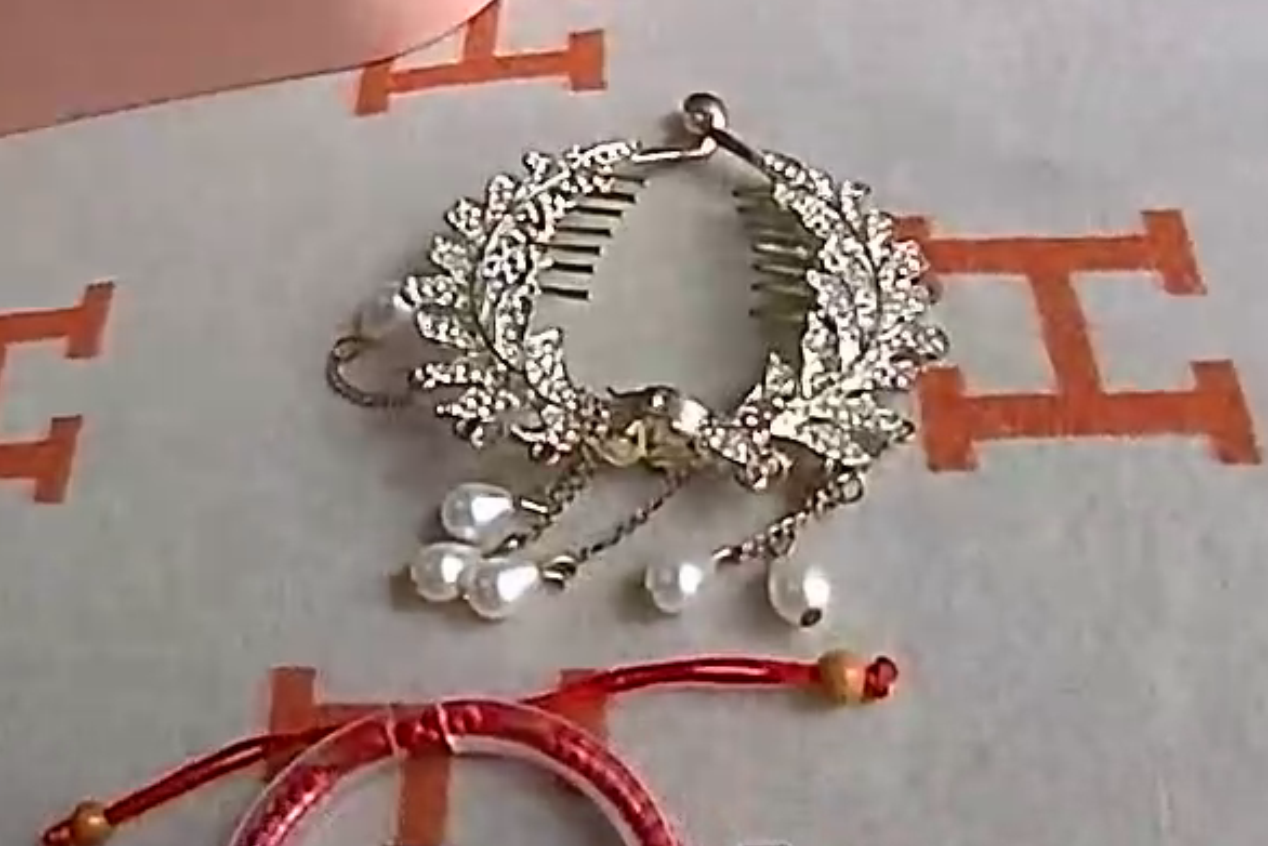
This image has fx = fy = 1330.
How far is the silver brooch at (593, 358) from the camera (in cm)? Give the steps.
True size ~ 7.0 cm
Edge pixels: (407, 273), (863, 482)
Size in pixels = sqrt((863 - 407)**2 + (482 - 273)**2) = 502 px
Depth = focal length * true size / size in pixels = 1330 * 7.0 / 502 = 18.5 cm
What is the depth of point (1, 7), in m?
0.216
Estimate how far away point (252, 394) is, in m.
0.197
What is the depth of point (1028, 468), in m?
0.164
